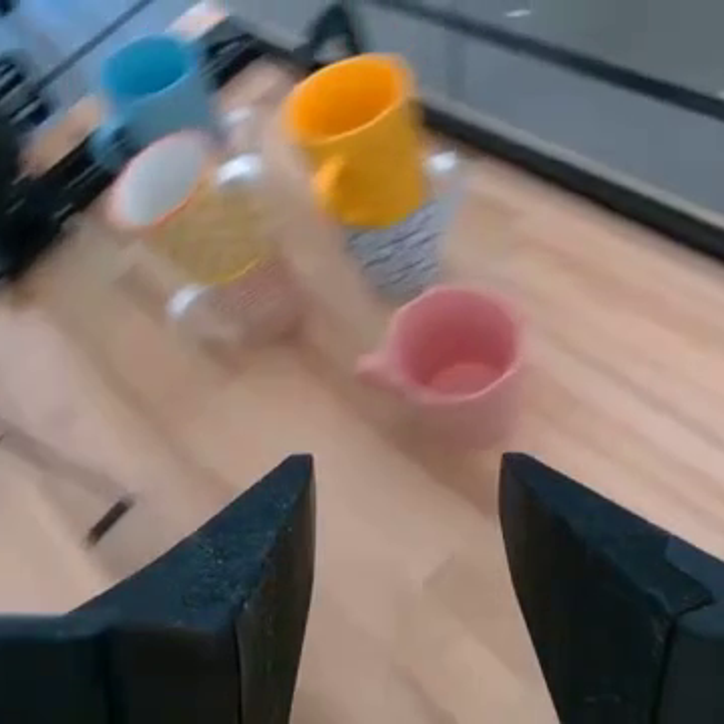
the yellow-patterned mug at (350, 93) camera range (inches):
18.6
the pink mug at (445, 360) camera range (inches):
20.3
